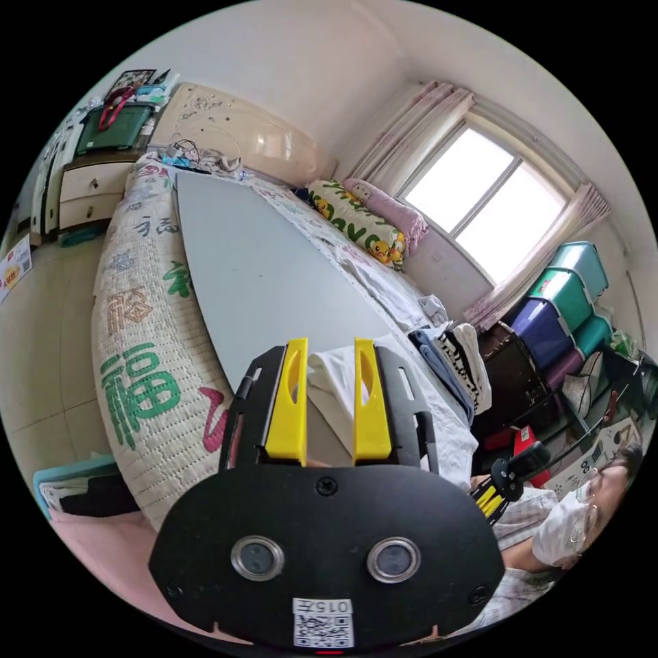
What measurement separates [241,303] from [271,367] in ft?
0.890

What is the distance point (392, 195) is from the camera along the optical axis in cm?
185.8

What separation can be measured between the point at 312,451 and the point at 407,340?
54.3 cm

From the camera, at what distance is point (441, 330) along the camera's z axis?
2.477 feet

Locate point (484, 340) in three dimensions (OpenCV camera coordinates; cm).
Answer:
(145.3, 4.3, 146.3)

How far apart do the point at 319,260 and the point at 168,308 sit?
21.15 inches

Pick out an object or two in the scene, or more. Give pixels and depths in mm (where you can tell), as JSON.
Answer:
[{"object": "grey board", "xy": [253, 274], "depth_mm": 398}, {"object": "window", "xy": [479, 205]}, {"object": "white short sleeve", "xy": [334, 391]}, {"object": "bed", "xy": [133, 356]}]

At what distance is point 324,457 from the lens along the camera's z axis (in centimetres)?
22.1

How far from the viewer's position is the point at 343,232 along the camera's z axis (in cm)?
154.6

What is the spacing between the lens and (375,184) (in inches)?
73.83

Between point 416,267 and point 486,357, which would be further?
point 416,267

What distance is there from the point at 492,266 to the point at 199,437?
2675mm

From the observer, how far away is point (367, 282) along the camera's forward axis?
83.6 cm

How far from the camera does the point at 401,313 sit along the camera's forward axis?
826mm

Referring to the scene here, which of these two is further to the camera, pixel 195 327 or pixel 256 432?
pixel 195 327

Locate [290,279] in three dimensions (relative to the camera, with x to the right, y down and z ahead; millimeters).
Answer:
(-102, -143, 470)

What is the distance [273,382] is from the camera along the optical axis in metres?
0.086

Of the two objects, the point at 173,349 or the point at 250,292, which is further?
the point at 250,292
